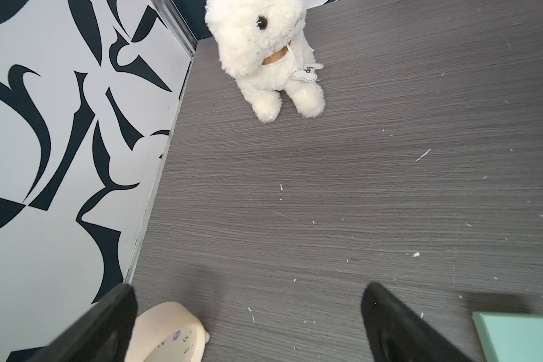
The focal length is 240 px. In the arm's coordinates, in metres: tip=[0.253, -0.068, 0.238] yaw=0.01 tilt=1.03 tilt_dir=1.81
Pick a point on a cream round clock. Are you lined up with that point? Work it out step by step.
Cream round clock: at (162, 341)
Where the gripper would land if lowered vertically: (313, 304)
Error right in the image ≈ -0.141 m
Error up in the image ≈ -0.031 m
Image right, in the arm's axes = (cos(yaw), sin(yaw)) = (cos(0.01), sin(0.01)) = (1.000, 0.010)
Image up, in the arm's axes = (-sin(yaw), cos(yaw)) = (-0.010, 1.000)
Move = error right × image right + error up × image up = -0.141 × (1.000, 0.010) + (-0.031) × (-0.010, 1.000) = (-0.141, -0.032) m
New position = tip + move = (0.253, -0.068) + (-0.141, -0.032) = (0.112, -0.100) m
Distance to move = √((-0.141)² + (-0.032)²) = 0.145 m
Lined up (within 0.02 m)? 0.145 ≥ 0.02, so no
